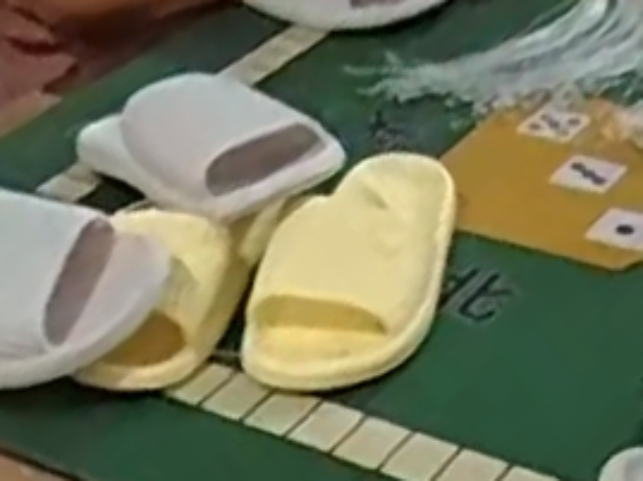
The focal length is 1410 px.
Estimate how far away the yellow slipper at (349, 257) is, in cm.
89.4
